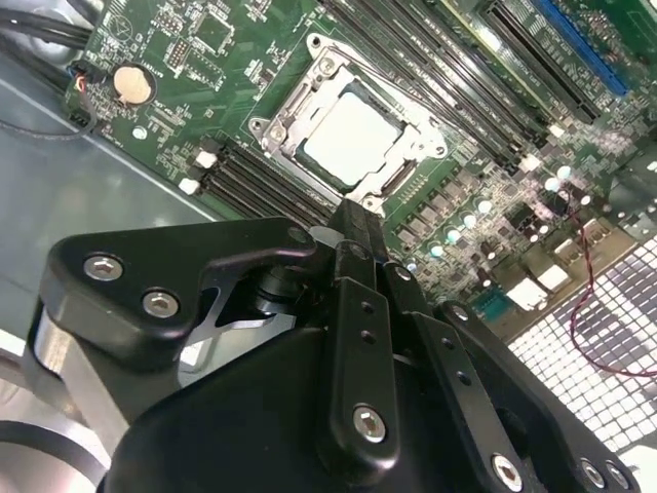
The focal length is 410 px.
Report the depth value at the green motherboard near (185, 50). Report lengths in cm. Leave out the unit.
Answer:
22.1
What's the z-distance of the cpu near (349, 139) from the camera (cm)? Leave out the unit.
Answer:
23.5
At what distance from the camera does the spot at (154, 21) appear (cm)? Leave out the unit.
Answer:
21.4
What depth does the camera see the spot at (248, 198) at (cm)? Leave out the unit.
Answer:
26.1
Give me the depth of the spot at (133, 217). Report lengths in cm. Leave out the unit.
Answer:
21.6
